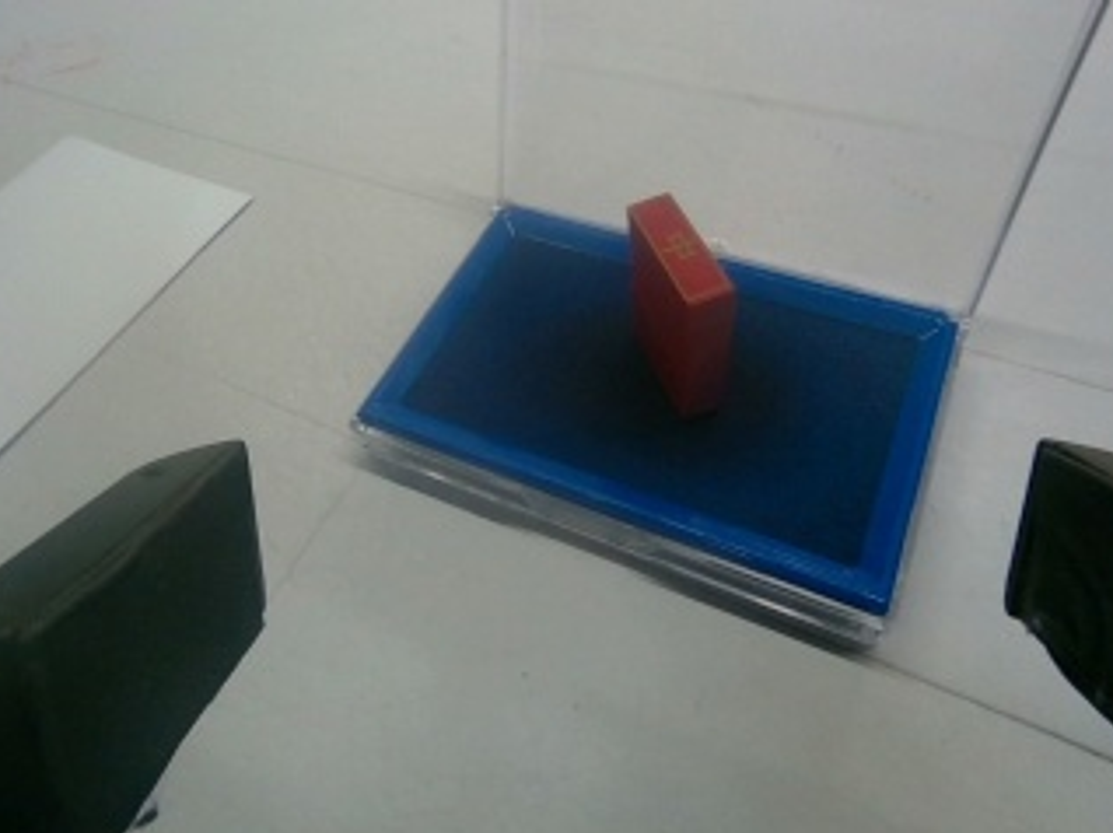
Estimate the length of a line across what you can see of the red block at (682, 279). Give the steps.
Real size: about 4.9 cm
Edges: (677, 203), (691, 416)
Apparent size = sqrt((691 - 677)^2 + (416 - 203)^2) = 213 px
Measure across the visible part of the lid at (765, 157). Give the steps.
Real size: about 14.9 cm
Edges: (505, 157), (1034, 157)
Apparent size = 1034 - 505 = 529 px
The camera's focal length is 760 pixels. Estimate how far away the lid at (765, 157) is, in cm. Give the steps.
Depth = focal length * real size / apparent size = 760 * 14.9 / 529 = 21.4 cm
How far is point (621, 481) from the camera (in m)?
0.178
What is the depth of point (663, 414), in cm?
18.7
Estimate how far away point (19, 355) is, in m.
0.247
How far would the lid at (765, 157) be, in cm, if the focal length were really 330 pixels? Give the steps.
Depth = focal length * real size / apparent size = 330 * 14.9 / 529 = 9.3 cm
